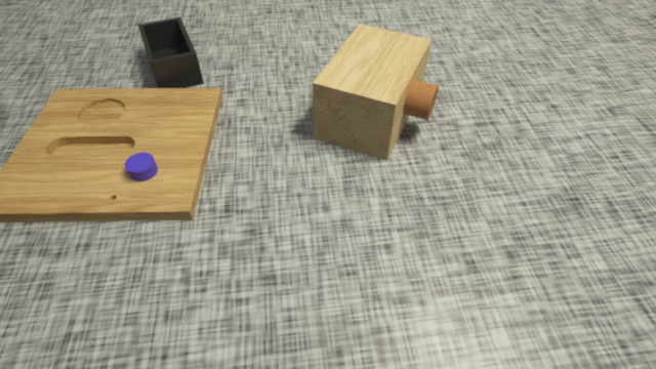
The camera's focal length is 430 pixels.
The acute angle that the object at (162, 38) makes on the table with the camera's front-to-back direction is 24°.
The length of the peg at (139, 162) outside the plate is 1.1 cm.
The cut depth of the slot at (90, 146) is 0.9 cm.
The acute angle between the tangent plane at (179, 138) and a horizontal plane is 0°.
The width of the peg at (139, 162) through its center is 2.3 cm.
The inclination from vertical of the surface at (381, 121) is 0°.
